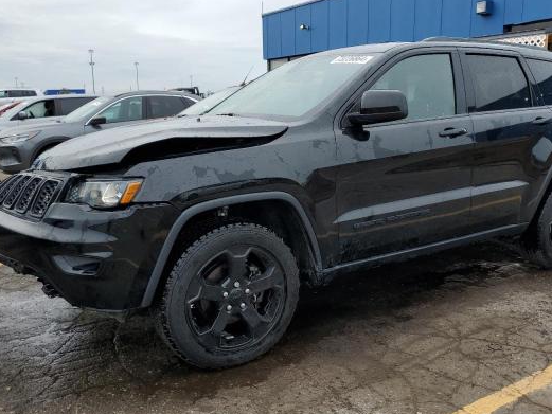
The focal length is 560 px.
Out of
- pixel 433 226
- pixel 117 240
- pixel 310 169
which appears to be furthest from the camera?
pixel 433 226

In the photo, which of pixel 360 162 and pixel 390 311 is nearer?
pixel 360 162

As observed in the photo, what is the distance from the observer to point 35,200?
9.32 ft

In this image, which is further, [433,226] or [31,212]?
[433,226]

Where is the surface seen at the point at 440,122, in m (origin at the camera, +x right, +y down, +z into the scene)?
(1.08, -0.56, 3.67)

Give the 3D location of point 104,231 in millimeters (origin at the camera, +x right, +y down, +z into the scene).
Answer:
(-789, 112, 2588)

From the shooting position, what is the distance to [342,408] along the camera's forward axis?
265cm

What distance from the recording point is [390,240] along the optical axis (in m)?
3.48

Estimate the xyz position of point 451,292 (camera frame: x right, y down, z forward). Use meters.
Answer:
(1.33, 0.65, 4.22)

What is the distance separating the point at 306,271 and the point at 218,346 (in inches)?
26.8

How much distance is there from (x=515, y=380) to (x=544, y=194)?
6.66 ft

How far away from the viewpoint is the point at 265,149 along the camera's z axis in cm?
299

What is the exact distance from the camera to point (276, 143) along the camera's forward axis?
9.96ft

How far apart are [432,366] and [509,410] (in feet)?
1.63

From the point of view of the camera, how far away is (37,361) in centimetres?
317

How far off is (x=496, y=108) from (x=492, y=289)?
1.37 meters

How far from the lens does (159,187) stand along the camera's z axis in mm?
2674

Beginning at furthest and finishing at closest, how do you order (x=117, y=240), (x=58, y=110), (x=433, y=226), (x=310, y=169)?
(x=58, y=110), (x=433, y=226), (x=310, y=169), (x=117, y=240)

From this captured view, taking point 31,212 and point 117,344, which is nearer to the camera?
point 31,212

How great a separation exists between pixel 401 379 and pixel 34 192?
6.95 ft

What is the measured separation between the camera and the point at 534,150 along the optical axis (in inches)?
164

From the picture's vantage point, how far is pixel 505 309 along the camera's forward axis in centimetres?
387

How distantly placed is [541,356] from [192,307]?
77.9 inches
